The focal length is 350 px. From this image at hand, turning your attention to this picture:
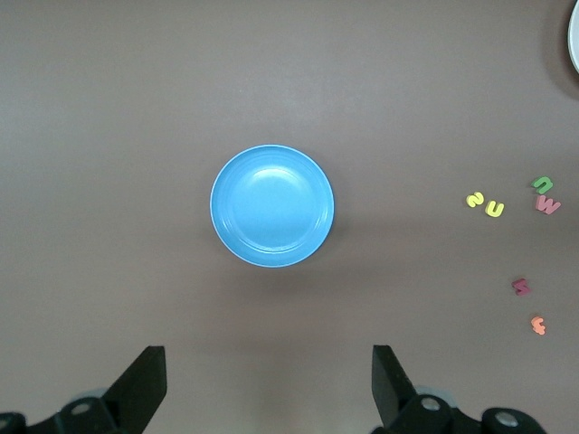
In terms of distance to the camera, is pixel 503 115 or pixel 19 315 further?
pixel 19 315

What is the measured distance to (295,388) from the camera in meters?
0.644

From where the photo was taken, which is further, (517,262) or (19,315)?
(19,315)

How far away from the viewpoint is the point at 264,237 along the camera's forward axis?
0.582 metres

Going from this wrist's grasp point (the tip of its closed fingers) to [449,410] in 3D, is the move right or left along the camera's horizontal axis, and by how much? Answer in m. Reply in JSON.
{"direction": "right", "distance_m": 0.056}

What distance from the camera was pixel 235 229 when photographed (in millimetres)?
578

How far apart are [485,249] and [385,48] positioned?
0.361 meters

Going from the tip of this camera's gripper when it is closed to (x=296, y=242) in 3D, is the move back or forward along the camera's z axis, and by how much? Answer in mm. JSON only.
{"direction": "forward", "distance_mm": 416}

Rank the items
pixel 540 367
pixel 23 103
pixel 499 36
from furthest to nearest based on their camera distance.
pixel 540 367
pixel 23 103
pixel 499 36

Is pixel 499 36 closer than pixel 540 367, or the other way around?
pixel 499 36

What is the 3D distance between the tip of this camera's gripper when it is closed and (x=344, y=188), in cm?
43.3

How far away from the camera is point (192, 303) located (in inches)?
24.37

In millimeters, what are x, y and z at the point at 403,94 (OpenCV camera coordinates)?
(171, -196, 539)

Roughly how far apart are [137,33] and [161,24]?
4.1 centimetres

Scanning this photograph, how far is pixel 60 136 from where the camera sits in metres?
0.572

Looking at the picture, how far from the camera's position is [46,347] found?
2.122ft

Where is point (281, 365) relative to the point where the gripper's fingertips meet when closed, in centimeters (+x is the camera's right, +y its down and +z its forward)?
(-0.9, 20.1, 47.1)

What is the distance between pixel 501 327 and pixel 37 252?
824 millimetres

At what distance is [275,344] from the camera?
628 millimetres

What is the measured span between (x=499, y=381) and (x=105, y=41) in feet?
2.883

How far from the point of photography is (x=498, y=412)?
99mm

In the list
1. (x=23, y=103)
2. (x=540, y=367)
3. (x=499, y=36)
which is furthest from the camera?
(x=540, y=367)

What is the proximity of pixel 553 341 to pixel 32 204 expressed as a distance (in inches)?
36.73

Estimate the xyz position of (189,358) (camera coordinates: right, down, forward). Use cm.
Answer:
(-18.8, 25.2, 64.0)

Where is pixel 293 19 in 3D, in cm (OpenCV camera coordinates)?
(0.2, -30.4, 52.4)

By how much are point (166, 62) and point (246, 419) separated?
2.116 feet

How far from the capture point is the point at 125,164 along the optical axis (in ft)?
1.891
